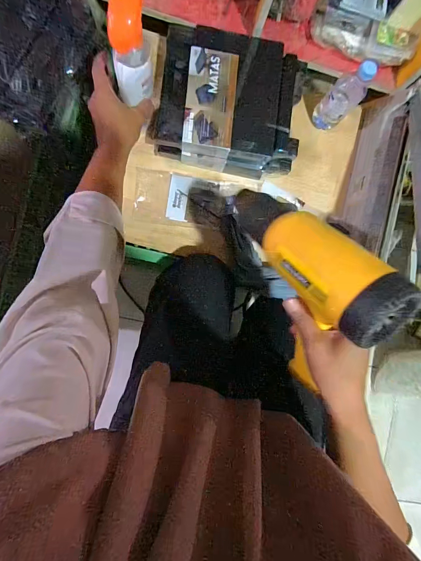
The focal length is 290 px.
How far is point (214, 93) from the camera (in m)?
0.49
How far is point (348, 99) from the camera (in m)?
0.51
